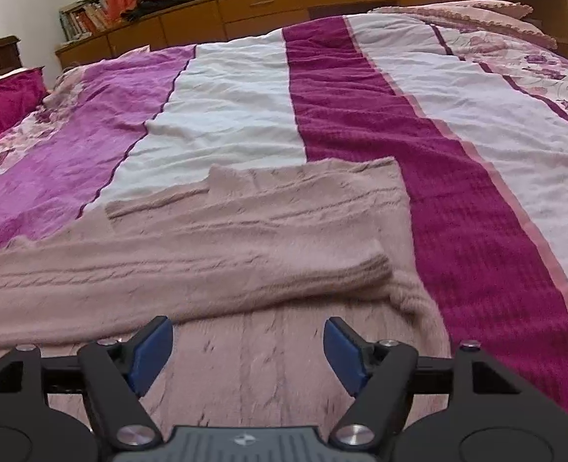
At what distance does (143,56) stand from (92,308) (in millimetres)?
1110

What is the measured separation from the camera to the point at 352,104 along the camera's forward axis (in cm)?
55.5

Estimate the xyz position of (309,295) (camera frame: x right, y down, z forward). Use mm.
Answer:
(17, 42, 239)

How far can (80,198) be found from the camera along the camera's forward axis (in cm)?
48.5

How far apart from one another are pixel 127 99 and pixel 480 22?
38.31 inches

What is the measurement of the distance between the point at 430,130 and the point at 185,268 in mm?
341

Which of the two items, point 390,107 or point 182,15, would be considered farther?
point 182,15

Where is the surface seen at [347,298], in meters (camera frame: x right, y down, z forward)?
(0.043, 0.044, 0.239)

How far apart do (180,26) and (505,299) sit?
2406mm

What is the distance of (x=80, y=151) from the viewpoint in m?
0.678

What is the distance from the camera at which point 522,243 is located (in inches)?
9.61

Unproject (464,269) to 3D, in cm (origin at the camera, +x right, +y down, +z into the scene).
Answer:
(13.0, 2.7, 24.2)

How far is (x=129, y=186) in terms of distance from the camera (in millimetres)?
470

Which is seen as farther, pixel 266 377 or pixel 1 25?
pixel 1 25

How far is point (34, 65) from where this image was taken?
1.803 metres

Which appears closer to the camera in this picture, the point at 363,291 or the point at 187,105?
the point at 363,291

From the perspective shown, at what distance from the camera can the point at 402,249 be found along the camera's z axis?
0.252 metres

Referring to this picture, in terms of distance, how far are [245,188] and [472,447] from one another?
353 millimetres

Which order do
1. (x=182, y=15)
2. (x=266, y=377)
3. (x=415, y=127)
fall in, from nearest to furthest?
(x=266, y=377) → (x=415, y=127) → (x=182, y=15)

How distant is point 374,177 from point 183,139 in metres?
0.353

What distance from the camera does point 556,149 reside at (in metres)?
0.326

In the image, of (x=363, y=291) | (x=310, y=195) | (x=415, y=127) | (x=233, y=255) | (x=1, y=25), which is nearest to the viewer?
(x=363, y=291)

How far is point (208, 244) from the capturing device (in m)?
0.301
